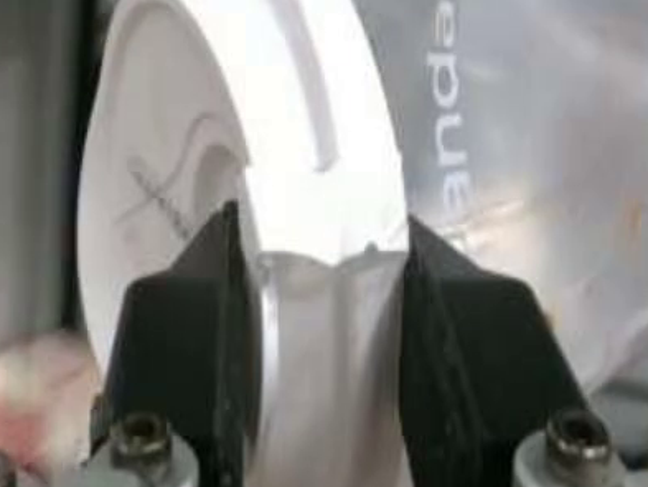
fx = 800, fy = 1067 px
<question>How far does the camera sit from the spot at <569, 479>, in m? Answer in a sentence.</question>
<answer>The spot at <569, 479> sits 0.085 meters from the camera.</answer>
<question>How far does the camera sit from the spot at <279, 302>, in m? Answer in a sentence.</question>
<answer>The spot at <279, 302> sits 0.114 meters from the camera.</answer>
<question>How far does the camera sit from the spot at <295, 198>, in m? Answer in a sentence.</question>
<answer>The spot at <295, 198> sits 0.114 meters from the camera.</answer>
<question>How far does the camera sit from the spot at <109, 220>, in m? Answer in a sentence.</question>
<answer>The spot at <109, 220> sits 0.165 meters from the camera.</answer>
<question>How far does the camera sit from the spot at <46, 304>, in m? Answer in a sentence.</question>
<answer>The spot at <46, 304> sits 1.016 meters from the camera.</answer>
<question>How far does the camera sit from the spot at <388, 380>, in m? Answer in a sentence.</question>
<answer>The spot at <388, 380> sits 0.123 meters from the camera.</answer>
